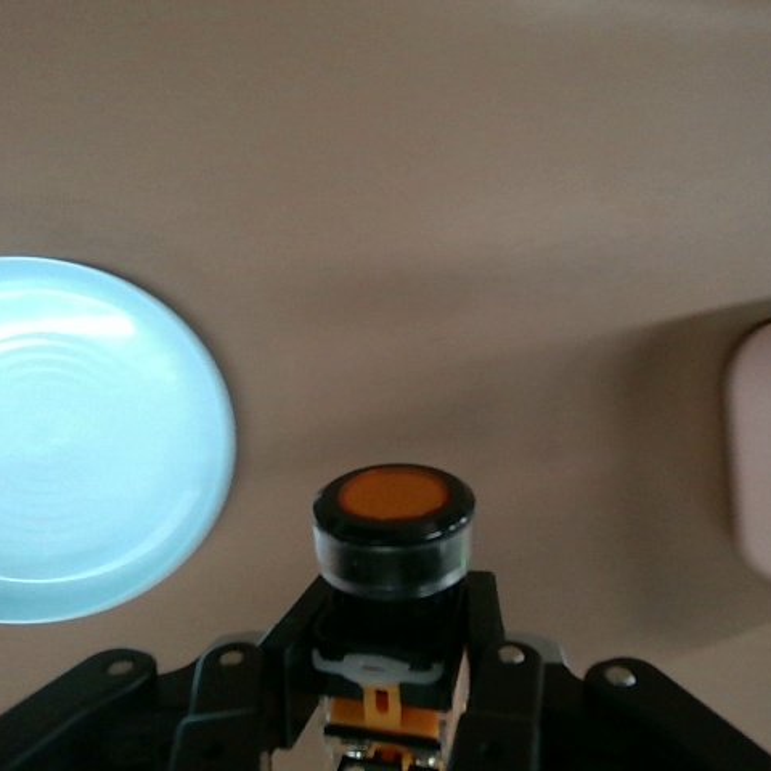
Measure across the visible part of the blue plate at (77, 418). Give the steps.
Real size: about 18.1 cm
Edge pixels: (77, 265), (77, 615)
Size in pixels = 615 - 265 = 350 px
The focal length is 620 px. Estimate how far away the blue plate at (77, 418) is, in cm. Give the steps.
Distance from the camera = focal length * real size / size in pixels = 620 * 18.1 / 350 = 32.1 cm
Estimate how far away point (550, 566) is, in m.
0.427
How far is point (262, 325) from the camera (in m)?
0.350
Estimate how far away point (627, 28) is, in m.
0.393
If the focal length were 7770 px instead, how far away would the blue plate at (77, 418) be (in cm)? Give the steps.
Distance from the camera = focal length * real size / size in pixels = 7770 * 18.1 / 350 = 401.8 cm
